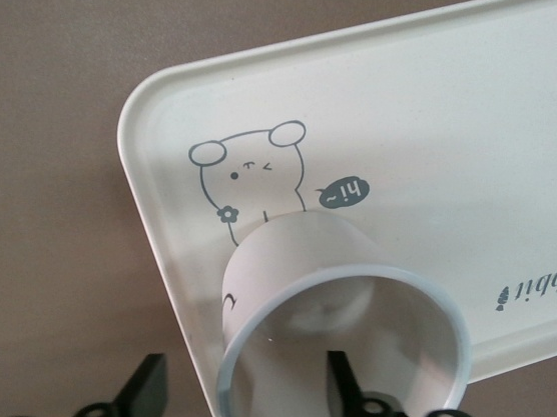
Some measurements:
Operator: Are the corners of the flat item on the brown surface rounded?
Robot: Yes, the corner in view is rounded.
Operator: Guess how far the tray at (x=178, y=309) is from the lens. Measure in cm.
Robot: roughly 20.5cm
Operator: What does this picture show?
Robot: A white cup lies on its side on a pale tray printed with a cartoon animal, on a brown surface, with black gripper parts at the bottom edge.
